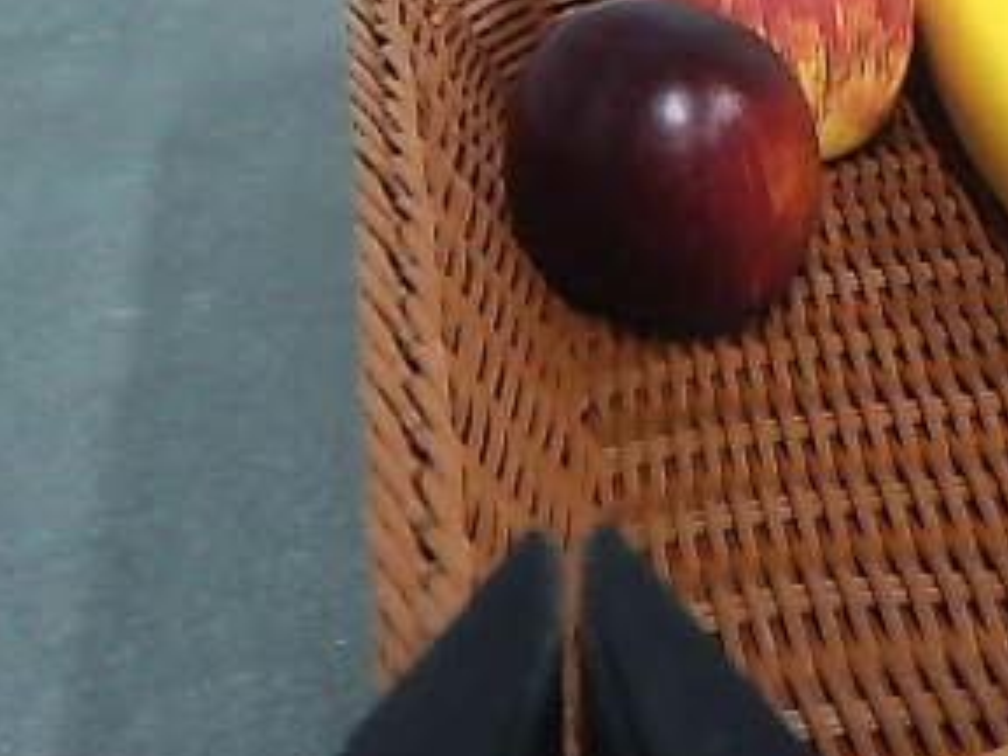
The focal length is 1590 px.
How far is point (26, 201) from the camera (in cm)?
40.8
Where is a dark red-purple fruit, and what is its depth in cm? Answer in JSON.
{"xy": [666, 183], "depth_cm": 29.7}
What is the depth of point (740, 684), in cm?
9.5
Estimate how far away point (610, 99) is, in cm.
30.0
